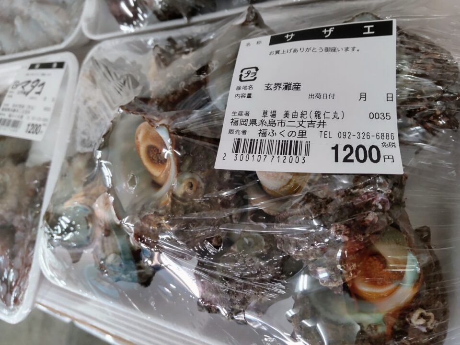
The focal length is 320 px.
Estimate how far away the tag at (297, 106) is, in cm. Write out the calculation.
Opposite edges: (226, 105), (396, 105)
True size: about 5.7 cm
Size in pixels = 396 - 226 = 170 px
Distance from the camera = focal length * true size / size in pixels = 320 * 5.7 / 170 = 10.7 cm
